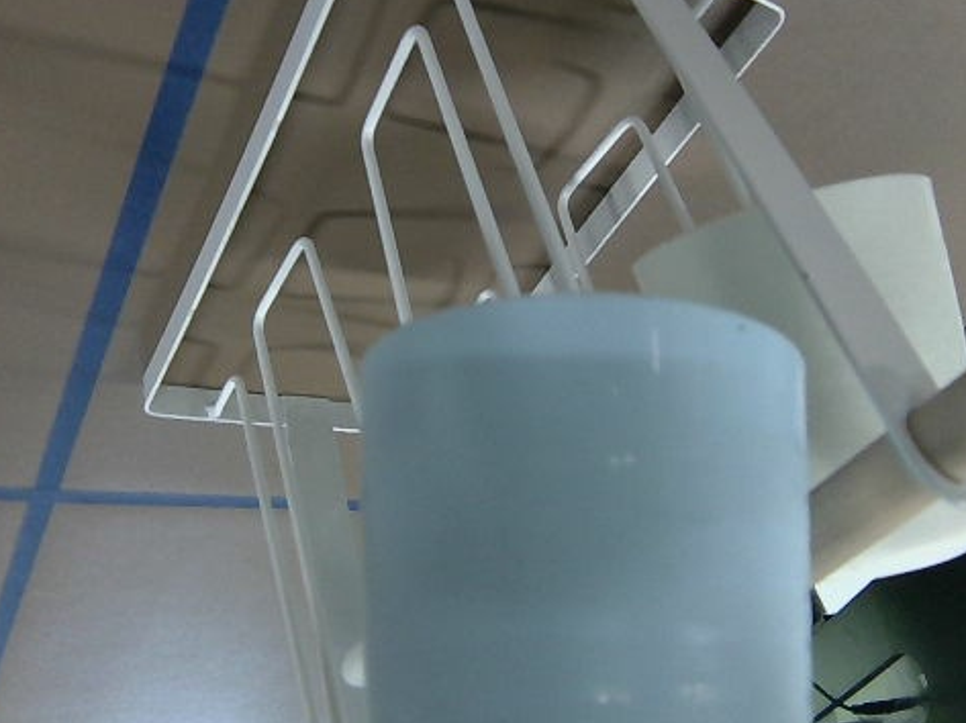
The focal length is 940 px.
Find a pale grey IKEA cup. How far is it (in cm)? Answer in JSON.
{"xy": [589, 511], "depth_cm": 10.6}
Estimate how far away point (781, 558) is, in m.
0.12
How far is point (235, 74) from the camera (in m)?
0.27
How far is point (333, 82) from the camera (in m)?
0.28
